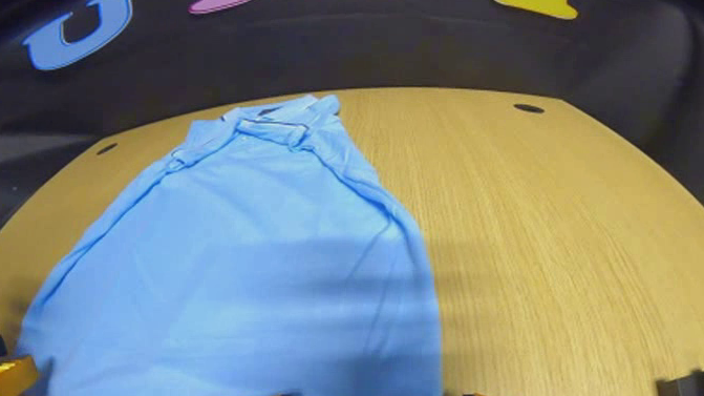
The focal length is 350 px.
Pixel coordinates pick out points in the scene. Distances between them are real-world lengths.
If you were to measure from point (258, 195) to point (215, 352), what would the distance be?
202mm

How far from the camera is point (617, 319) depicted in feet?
0.561

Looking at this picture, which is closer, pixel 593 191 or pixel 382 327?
pixel 382 327

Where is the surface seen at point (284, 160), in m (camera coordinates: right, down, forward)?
(-0.084, -0.056, 0.419)

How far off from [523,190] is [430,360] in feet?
0.780

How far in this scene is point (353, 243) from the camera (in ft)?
0.890

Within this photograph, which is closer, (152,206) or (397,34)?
(152,206)

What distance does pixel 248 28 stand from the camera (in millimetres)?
626

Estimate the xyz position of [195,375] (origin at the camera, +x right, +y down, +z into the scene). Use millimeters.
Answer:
(-104, 121, 169)

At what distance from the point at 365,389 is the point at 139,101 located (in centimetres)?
86.8

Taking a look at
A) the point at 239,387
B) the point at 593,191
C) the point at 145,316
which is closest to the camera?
the point at 239,387

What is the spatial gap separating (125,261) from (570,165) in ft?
1.753

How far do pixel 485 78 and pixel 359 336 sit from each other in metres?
0.697

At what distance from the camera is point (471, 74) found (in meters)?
0.673

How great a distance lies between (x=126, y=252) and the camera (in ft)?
0.954

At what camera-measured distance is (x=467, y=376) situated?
0.512ft

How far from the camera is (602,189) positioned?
1.066 ft

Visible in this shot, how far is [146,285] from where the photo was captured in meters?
0.246

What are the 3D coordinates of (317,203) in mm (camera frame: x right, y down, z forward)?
(-34, 5, 328)

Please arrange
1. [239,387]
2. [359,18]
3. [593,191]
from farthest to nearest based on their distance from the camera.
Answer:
[359,18], [593,191], [239,387]

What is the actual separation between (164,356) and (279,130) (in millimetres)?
390

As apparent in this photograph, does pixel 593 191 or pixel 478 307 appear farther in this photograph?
pixel 593 191

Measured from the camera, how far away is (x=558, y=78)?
2.034 feet
